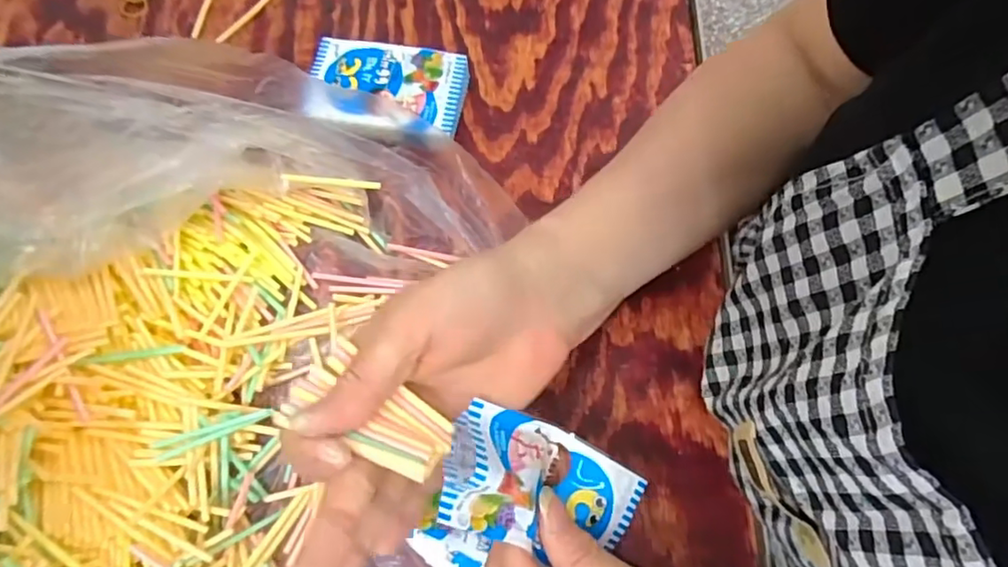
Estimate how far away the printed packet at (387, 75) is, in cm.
43.8
